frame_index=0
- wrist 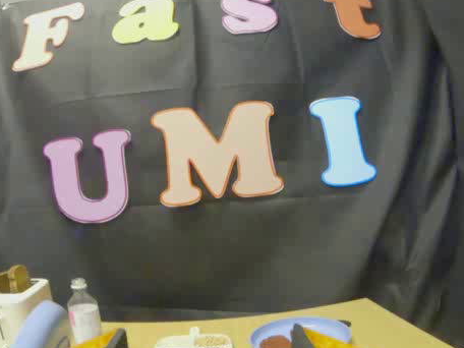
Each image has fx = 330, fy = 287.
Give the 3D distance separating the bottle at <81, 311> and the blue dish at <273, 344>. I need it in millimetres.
Best guess: 383 millimetres.
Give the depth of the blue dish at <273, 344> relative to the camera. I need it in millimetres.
569 millimetres.
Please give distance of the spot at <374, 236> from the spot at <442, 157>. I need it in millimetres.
Somewhere around 377 millimetres.
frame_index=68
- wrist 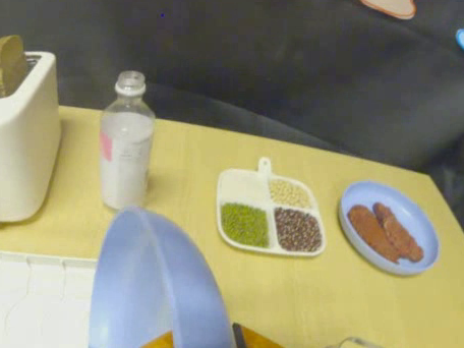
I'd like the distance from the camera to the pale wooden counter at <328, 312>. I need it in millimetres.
Looks like 371 millimetres.
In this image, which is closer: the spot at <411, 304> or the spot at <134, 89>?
The closer one is the spot at <134, 89>.
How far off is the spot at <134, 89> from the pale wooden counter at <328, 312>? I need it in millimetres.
My estimate is 375 millimetres.
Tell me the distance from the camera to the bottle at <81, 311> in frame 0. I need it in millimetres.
It's about 535 millimetres away.
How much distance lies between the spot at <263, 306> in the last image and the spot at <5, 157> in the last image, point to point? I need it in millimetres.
It's about 342 millimetres.
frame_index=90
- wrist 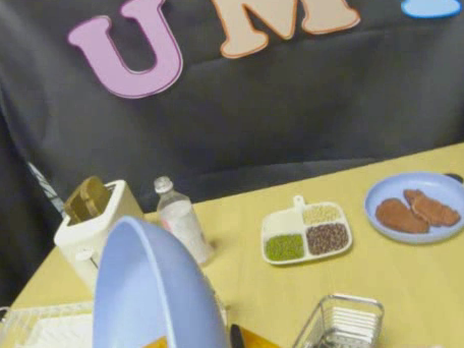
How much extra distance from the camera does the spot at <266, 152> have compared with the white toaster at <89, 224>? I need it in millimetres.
397 millimetres behind.
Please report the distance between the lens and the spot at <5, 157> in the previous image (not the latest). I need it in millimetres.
Approximately 287 millimetres.
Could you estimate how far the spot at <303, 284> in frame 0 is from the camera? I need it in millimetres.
Estimated at 926 millimetres.
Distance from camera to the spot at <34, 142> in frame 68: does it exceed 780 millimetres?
no
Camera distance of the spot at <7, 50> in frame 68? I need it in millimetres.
The camera is 321 millimetres from the spot at <7, 50> in frame 68.
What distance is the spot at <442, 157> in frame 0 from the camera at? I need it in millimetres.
Approximately 921 millimetres.
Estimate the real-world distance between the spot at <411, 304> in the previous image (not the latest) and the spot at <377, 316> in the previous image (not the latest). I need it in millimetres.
They're about 80 millimetres apart.
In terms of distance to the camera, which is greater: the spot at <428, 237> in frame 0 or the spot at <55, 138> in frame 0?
The spot at <55, 138> in frame 0 sits farther back.
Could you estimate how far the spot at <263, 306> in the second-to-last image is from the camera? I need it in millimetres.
358 millimetres, roughly.
